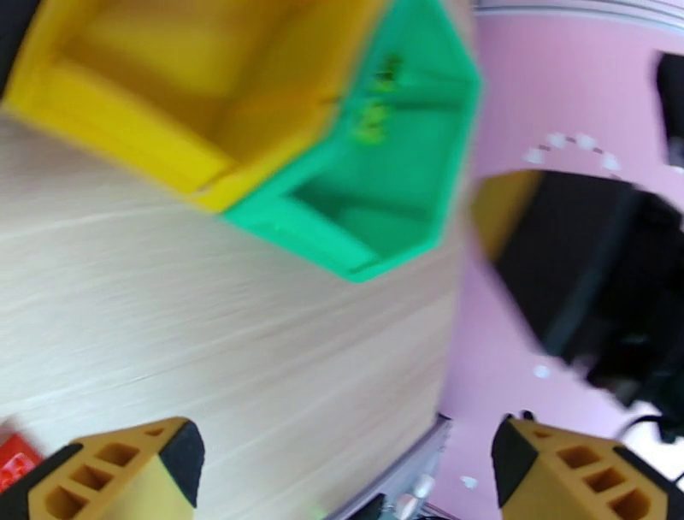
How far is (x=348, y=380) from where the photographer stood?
1.064 feet

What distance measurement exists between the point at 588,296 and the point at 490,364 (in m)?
0.51

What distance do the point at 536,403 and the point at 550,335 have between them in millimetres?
520

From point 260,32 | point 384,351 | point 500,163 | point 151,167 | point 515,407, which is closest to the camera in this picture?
point 151,167

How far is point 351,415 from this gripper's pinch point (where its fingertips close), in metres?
0.28

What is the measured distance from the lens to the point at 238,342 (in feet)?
0.73

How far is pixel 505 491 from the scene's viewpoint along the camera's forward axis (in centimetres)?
7.9

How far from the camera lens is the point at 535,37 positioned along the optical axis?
0.38 m

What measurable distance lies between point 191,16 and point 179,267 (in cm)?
14.0

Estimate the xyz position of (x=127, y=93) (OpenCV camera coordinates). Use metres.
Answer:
(-0.104, -0.083, 0.131)

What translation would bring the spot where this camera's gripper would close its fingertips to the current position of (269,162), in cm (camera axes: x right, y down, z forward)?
(-3.2, -9.0, 4.8)

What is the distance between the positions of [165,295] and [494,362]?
0.52 m

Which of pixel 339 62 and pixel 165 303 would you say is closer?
pixel 339 62

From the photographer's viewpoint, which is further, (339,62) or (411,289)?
(411,289)

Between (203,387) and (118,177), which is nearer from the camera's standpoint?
(118,177)

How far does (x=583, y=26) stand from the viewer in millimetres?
321

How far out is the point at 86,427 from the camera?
146 mm

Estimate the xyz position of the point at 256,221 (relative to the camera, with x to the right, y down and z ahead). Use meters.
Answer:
(-0.042, -0.022, 0.170)

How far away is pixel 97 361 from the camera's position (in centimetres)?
15.1

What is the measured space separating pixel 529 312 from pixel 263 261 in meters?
0.17

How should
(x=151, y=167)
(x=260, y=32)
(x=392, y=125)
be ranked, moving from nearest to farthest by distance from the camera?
1. (x=151, y=167)
2. (x=260, y=32)
3. (x=392, y=125)

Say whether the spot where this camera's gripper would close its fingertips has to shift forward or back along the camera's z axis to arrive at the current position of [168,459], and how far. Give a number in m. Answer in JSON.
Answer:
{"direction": "back", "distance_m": 0.022}

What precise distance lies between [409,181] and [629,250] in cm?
17.3

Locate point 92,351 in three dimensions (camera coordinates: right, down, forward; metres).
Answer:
(-0.132, 0.044, 0.148)

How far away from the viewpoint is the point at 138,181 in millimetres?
152

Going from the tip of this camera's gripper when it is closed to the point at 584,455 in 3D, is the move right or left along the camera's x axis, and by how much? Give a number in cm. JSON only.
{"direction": "right", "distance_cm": 5.9}

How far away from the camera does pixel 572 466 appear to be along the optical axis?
2.67 inches
